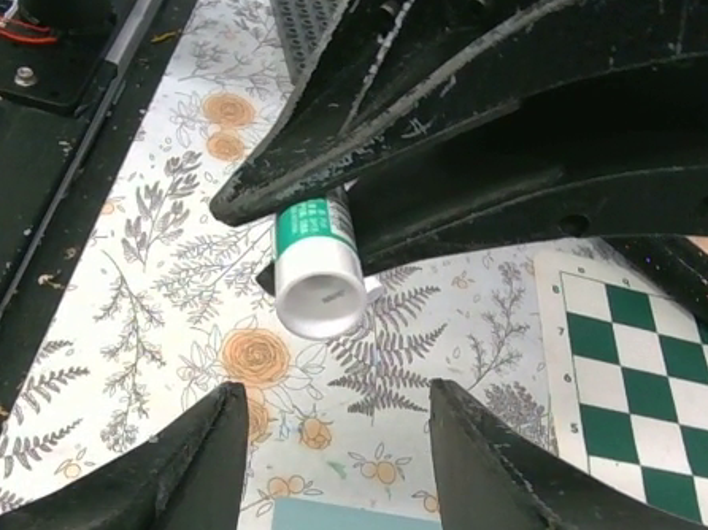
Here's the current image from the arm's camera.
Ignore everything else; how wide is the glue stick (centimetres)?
1.8

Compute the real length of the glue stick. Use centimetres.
3.3

